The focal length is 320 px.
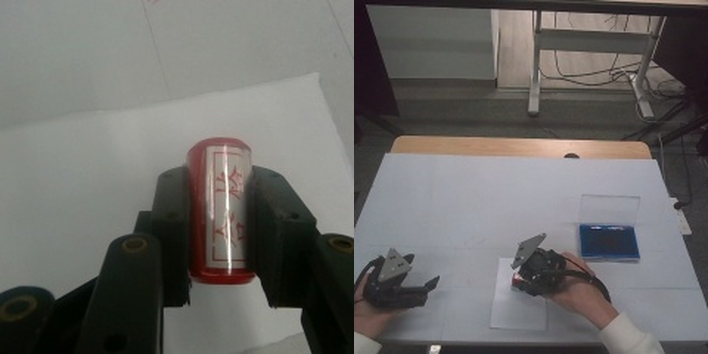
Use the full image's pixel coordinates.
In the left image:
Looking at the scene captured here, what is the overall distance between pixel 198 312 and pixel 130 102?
0.094 m

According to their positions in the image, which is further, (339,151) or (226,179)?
(339,151)

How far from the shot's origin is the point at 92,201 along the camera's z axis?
0.443ft

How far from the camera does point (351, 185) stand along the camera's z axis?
13.5 centimetres

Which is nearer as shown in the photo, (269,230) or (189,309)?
(269,230)

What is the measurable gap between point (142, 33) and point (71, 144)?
64mm

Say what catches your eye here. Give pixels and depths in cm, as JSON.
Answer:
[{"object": "red stamp", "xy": [219, 208], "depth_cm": 9.1}]

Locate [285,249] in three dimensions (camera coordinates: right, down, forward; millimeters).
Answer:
(25, 17, 73)

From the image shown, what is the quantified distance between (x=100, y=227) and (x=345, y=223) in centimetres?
10.2

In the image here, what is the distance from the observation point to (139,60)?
0.152m

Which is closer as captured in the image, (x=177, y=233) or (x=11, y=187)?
(x=177, y=233)

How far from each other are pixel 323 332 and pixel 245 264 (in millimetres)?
26

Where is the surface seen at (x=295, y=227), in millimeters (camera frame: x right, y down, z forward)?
(27, 12, 72)

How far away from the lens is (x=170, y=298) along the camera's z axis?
0.078 meters

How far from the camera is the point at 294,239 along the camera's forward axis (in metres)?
0.073

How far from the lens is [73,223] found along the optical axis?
0.133m

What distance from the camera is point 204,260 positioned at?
88 millimetres

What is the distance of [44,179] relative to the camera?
138mm
